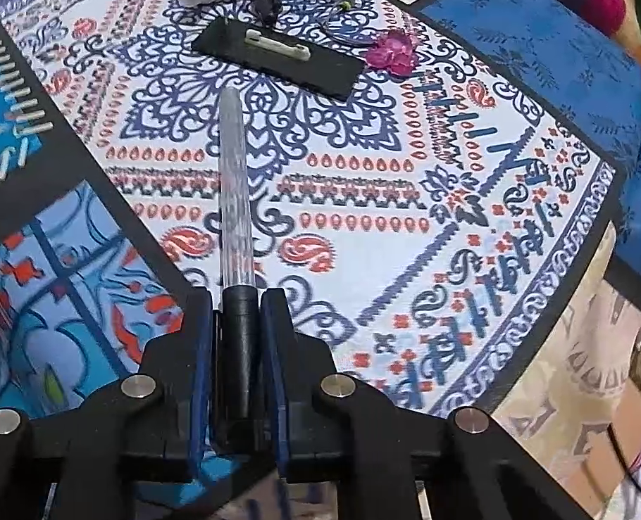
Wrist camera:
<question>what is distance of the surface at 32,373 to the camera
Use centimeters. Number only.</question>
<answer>13</answer>
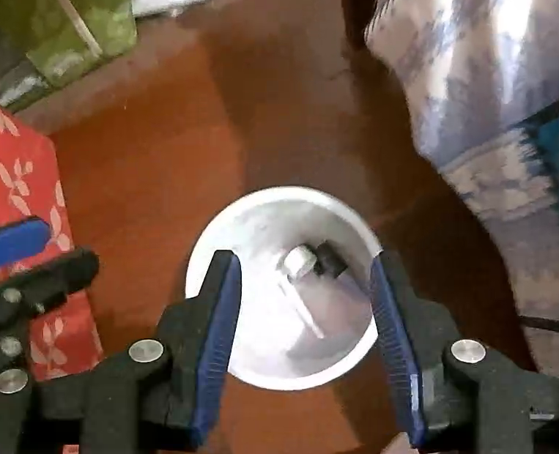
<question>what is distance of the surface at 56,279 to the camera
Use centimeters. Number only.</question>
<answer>16</answer>
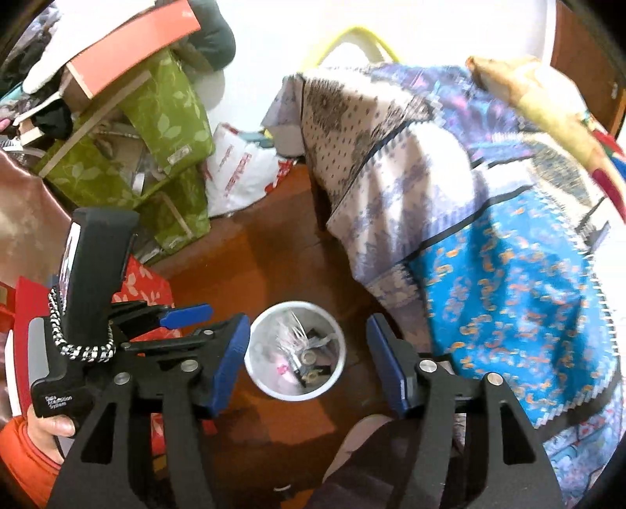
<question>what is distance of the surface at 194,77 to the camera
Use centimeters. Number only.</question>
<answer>63</answer>
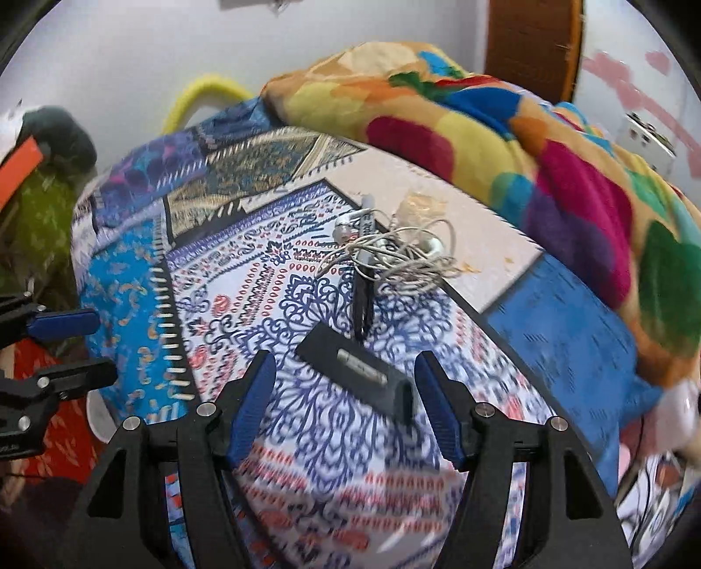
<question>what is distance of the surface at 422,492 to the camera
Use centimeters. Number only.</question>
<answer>10</answer>
